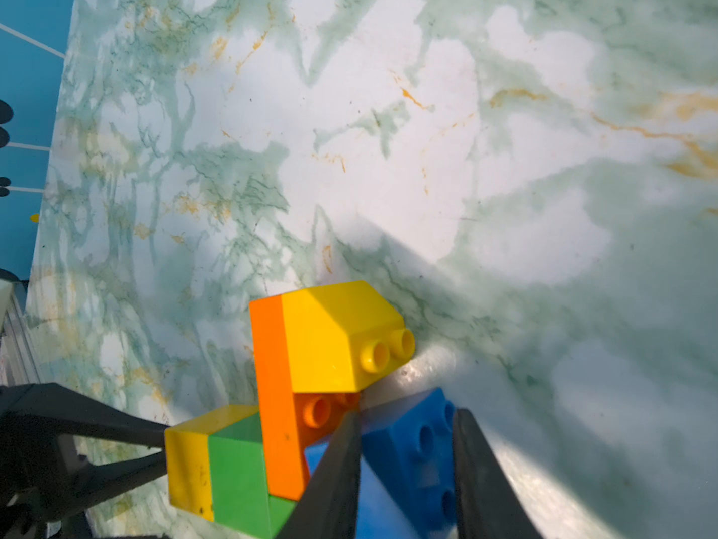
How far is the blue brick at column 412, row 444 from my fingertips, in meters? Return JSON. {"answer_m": 0.006}
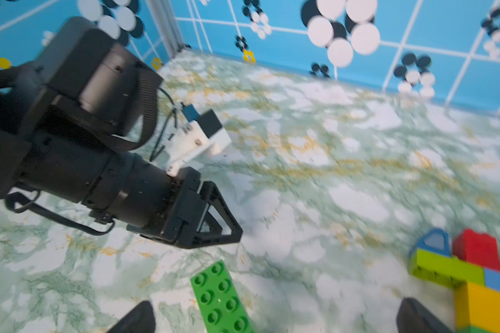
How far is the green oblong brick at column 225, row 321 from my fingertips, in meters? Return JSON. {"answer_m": 0.115}
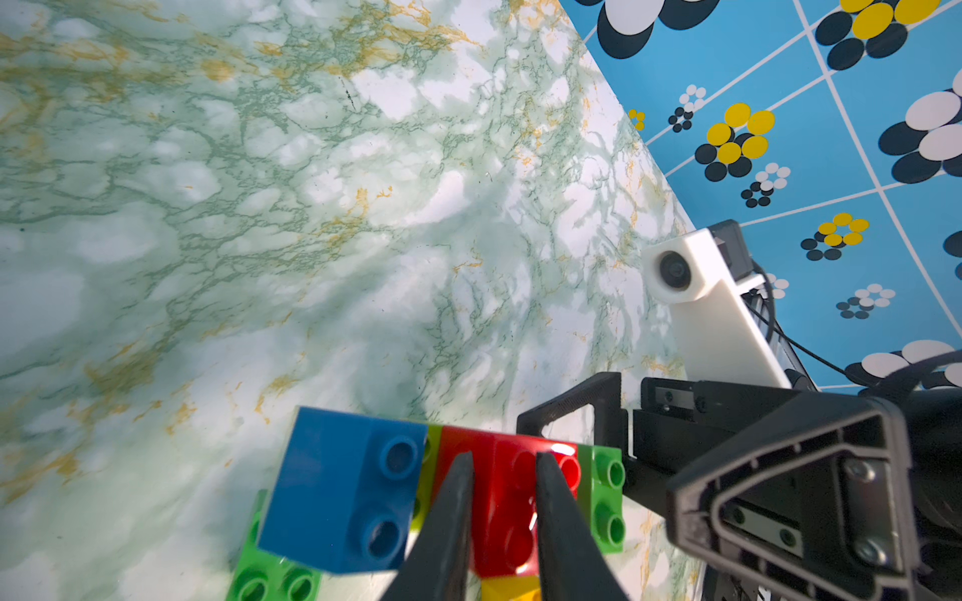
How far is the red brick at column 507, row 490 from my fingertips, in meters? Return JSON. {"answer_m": 0.005}
